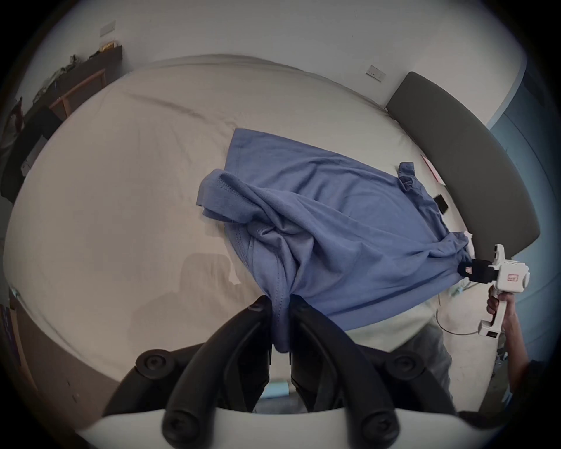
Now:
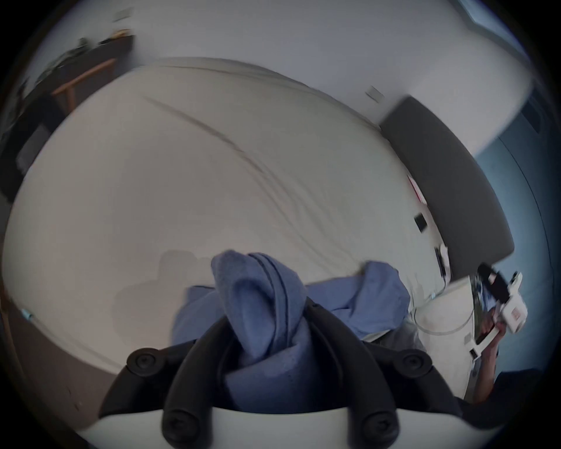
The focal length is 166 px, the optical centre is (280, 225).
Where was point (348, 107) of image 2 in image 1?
[350, 90]
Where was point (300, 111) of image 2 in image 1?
[294, 89]
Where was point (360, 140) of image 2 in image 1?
[366, 117]
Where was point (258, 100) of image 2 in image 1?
[246, 81]
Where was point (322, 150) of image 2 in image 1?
[320, 121]
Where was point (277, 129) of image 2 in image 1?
[265, 102]
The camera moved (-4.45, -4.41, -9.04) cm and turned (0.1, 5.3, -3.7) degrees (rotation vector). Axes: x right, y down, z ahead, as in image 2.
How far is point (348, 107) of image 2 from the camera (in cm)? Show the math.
Match in image 1: (350, 90)
Lens distortion: too large to triangulate
Depth by eye ~ 114.3 cm
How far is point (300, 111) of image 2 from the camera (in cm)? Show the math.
Match in image 1: (294, 89)
Lens distortion: too large to triangulate
Depth by eye ~ 62.4 cm
